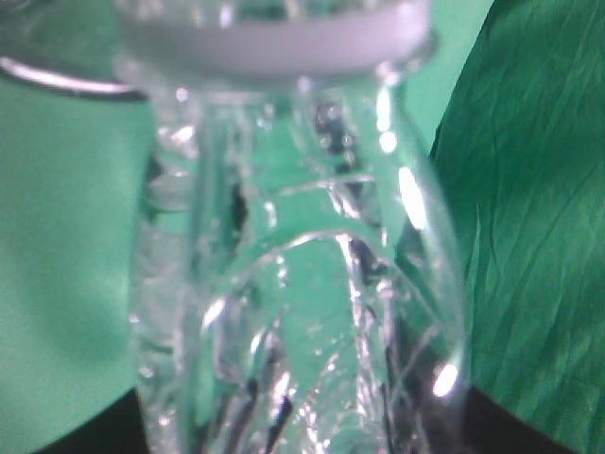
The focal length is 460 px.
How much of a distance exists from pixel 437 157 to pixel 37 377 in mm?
385

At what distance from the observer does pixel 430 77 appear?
383mm

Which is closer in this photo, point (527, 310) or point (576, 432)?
point (576, 432)

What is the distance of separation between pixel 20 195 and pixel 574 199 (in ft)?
1.328

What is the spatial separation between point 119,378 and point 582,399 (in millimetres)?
338

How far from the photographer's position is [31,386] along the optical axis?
137 mm

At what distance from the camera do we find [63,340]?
143 millimetres

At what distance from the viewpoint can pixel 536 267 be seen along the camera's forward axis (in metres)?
0.387

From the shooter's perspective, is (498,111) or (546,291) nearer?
(546,291)

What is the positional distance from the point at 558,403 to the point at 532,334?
52 millimetres

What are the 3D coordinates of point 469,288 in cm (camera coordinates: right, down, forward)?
(14.1, 6.6, 40.0)

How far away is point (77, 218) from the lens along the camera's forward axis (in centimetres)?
13.6

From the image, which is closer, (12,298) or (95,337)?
(12,298)

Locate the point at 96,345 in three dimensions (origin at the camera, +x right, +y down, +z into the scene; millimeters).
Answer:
(-68, 44, 154)

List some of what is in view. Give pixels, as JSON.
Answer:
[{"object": "bottle", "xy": [294, 285]}]

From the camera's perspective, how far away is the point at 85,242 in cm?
14.1

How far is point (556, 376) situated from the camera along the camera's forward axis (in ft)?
1.180

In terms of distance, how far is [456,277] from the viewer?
40.1 cm
